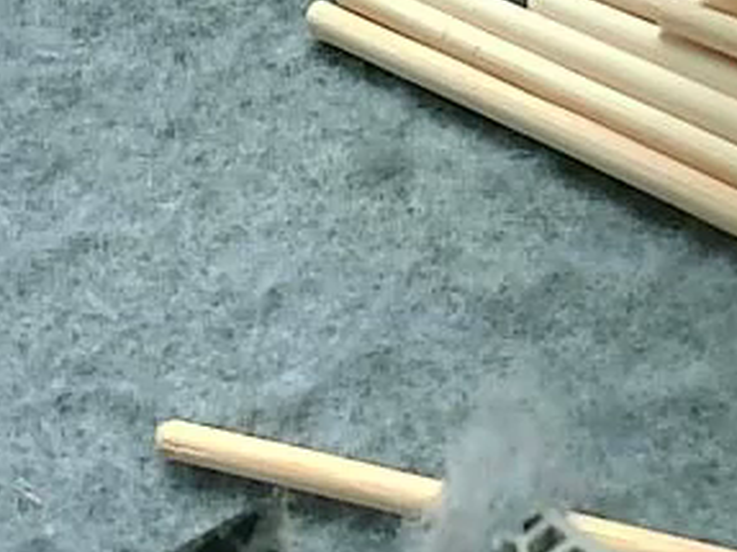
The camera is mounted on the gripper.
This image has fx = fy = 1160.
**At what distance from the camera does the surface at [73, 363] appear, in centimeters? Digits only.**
17.6

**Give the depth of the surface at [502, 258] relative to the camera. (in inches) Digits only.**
6.7

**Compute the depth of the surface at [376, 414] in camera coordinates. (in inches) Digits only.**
6.5

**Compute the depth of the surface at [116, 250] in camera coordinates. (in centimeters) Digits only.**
18.2

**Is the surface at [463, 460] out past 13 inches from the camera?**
Nope.

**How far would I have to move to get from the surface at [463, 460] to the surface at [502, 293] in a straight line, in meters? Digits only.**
0.025

